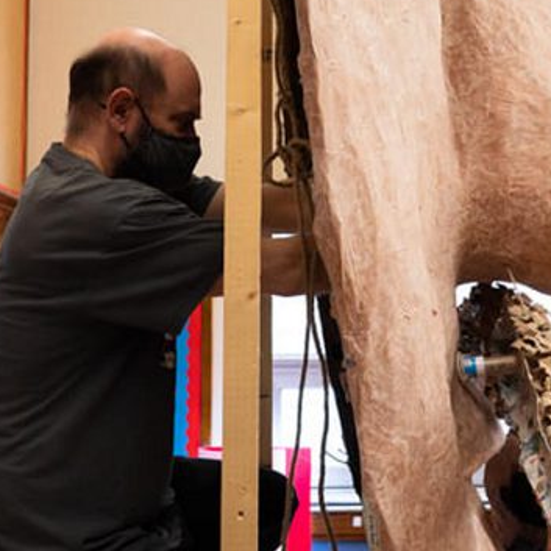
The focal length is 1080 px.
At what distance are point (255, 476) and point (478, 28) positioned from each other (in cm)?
51

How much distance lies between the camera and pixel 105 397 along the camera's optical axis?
1218 millimetres

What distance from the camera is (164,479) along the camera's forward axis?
4.18 ft

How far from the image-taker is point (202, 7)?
3187 millimetres

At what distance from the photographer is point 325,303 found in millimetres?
1252

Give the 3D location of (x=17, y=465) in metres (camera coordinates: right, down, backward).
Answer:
(-0.29, 0.21, -1.21)

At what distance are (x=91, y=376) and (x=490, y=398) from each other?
1.46ft

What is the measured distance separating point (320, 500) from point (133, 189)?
0.37m

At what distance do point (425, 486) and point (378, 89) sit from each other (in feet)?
1.13

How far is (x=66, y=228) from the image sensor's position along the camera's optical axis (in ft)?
3.82

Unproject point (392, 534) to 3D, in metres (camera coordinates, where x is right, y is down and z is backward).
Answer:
(0.10, 0.22, -0.89)

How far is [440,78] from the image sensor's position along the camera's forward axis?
108cm

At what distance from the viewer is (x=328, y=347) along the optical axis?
4.00 feet

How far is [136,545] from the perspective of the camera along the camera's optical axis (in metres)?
1.21

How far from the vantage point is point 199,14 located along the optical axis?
3185mm

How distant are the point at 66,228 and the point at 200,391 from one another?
1.88 m

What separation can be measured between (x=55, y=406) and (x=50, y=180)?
0.25m

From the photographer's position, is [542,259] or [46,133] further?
[46,133]

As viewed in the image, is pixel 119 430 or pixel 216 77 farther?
pixel 216 77

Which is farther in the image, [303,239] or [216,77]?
[216,77]

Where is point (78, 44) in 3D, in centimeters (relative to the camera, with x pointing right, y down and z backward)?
(-57, -67, -318)

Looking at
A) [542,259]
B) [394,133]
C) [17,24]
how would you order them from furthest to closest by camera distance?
[17,24]
[542,259]
[394,133]

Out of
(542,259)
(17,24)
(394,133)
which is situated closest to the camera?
(394,133)
